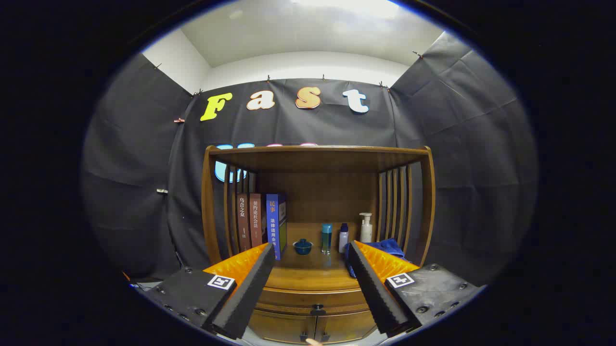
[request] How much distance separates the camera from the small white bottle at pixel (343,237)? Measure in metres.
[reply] 0.537 m
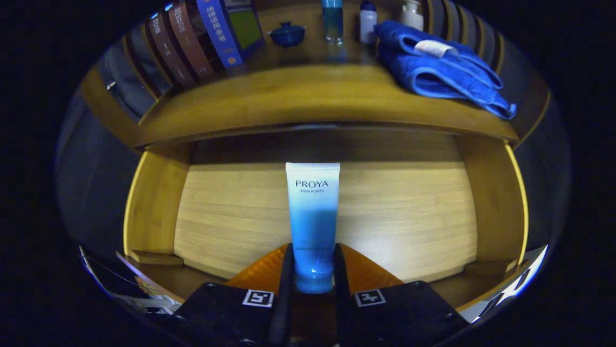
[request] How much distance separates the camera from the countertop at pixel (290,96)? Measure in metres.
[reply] 0.156 m
